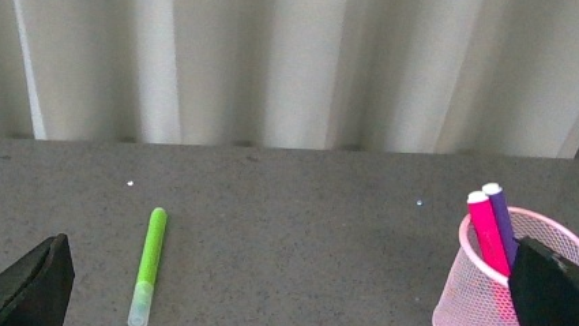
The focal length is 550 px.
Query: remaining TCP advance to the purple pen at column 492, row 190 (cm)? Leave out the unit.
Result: 22.0
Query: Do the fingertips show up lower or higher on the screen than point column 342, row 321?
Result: higher
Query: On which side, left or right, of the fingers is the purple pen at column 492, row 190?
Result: right
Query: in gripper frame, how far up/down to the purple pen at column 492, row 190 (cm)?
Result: down 13.8
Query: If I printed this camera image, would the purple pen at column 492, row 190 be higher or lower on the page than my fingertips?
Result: higher
